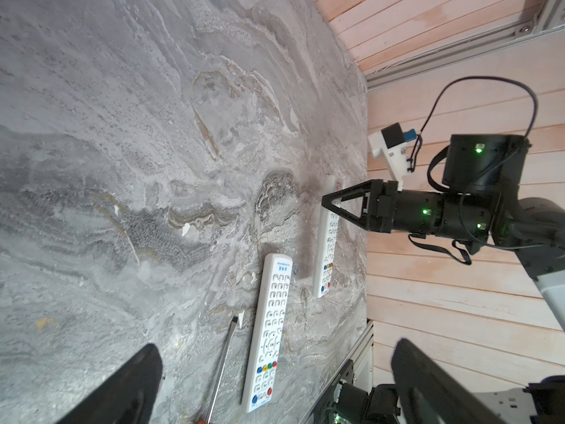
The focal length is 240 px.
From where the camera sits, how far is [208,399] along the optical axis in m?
0.250

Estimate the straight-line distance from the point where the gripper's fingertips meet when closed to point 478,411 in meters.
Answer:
0.063

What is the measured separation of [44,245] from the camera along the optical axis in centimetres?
14.8

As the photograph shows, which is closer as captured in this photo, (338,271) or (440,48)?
(338,271)

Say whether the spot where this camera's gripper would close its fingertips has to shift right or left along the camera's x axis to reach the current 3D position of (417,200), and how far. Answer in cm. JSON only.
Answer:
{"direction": "right", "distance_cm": 18.6}

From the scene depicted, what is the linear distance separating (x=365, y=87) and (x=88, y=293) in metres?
0.770

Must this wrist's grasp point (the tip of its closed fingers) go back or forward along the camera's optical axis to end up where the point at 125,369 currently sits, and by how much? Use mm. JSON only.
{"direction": "back", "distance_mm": 18}

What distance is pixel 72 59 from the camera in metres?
0.162

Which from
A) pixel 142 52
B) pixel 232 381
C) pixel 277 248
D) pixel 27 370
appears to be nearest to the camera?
pixel 27 370

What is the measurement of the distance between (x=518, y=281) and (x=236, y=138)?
0.756m

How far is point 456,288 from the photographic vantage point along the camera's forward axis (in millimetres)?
672

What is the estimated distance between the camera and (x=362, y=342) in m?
0.699

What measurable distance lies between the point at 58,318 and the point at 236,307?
16.7cm

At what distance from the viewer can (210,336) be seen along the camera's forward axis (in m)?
0.252

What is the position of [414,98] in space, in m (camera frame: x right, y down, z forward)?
(0.389, -0.313, 0.723)

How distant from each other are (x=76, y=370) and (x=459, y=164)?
41.4 centimetres

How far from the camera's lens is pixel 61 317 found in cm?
15.3

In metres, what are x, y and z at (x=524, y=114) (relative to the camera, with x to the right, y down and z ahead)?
(0.580, -0.218, 0.594)

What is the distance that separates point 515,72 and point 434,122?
0.178 m

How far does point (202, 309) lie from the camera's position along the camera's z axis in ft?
0.801

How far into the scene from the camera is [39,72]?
148 millimetres

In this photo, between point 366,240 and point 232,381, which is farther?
point 366,240

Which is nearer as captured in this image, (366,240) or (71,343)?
(71,343)

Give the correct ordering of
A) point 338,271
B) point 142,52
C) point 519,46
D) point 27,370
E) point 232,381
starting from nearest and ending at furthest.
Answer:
point 27,370, point 142,52, point 232,381, point 338,271, point 519,46

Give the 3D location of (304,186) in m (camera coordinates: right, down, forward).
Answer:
(0.038, -0.041, 0.420)

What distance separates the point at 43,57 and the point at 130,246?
5.06 inches

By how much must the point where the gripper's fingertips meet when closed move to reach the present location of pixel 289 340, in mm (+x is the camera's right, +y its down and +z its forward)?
(15, 143, 289)
